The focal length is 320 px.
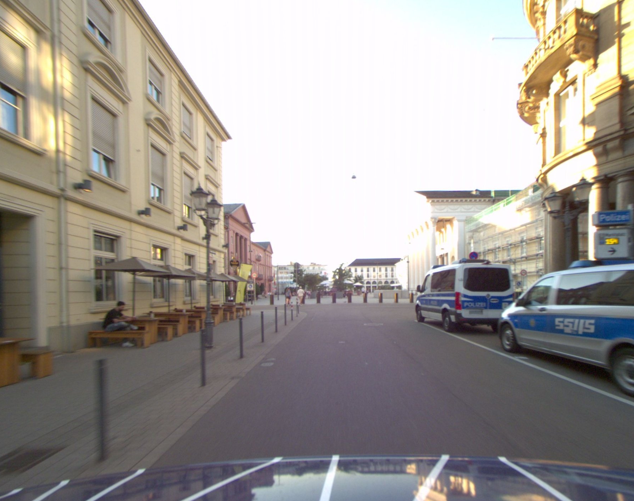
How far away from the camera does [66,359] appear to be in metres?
8.30

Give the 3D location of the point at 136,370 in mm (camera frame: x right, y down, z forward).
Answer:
(-3924, 2645, 7050)

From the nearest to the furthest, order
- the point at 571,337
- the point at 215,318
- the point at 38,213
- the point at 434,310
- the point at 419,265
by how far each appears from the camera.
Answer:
the point at 571,337 → the point at 38,213 → the point at 434,310 → the point at 215,318 → the point at 419,265

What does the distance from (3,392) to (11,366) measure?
16.5 inches

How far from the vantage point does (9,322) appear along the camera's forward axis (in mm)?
7849

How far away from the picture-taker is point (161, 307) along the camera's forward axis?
12892 mm

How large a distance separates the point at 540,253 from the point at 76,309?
42.0 metres

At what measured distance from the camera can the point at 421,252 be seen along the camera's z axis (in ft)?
230

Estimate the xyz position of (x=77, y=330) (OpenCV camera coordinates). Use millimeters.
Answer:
(-6307, 2165, 8782)

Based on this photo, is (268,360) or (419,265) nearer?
(268,360)

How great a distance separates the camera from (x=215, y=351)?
29.8 ft

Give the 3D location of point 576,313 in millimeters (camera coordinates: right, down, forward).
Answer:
(4508, 1084, 5233)

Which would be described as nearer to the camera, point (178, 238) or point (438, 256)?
point (178, 238)

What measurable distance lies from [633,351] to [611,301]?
820 mm

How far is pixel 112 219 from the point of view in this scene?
10704 millimetres

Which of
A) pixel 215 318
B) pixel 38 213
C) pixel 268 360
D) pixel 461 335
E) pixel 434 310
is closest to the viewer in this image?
pixel 268 360

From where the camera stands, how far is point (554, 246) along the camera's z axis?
15601 mm

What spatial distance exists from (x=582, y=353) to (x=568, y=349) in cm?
46

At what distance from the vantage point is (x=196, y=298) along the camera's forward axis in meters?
16.6

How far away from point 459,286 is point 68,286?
1101 centimetres

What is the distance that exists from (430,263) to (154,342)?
206 feet

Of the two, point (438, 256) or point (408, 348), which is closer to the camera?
point (408, 348)

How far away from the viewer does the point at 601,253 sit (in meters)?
10.6
